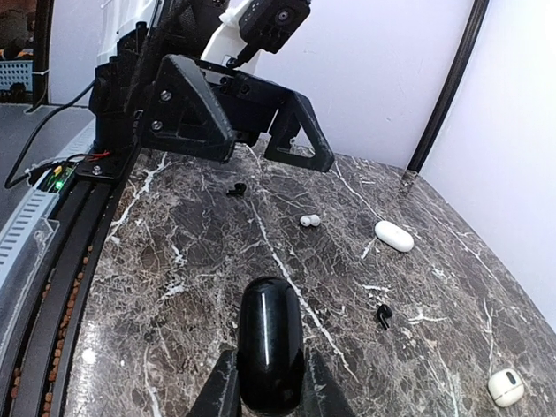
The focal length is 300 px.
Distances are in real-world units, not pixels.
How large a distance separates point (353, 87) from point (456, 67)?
326mm

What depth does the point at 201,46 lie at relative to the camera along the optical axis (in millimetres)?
249

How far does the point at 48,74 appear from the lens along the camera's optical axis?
1.627 ft

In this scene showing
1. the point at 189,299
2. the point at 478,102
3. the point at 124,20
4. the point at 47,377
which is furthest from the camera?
the point at 478,102

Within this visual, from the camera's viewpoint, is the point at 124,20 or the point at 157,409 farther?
the point at 124,20

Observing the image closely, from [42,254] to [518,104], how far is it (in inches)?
35.05

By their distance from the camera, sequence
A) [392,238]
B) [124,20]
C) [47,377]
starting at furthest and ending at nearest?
[392,238]
[124,20]
[47,377]

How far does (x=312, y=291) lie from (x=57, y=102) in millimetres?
679

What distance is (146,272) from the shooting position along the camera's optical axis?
0.275 meters

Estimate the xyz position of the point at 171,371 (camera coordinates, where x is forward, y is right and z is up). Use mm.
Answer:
(203, -82, -127)

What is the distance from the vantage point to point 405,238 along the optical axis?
43.0 centimetres

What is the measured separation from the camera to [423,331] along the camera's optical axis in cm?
31.0

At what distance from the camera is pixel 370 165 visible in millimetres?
726

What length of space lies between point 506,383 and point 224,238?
379 millimetres

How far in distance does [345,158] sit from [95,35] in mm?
638

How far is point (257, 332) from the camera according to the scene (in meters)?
0.092

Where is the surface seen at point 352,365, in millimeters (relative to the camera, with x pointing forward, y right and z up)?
(253, 70, -147)

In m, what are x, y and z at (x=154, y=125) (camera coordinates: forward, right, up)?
(0.181, -0.080, 0.054)

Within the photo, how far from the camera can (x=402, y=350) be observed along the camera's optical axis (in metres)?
0.280

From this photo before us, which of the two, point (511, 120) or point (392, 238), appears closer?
point (392, 238)

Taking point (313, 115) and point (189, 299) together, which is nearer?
point (313, 115)

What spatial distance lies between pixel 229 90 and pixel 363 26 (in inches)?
21.93

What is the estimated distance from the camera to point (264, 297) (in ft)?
0.337
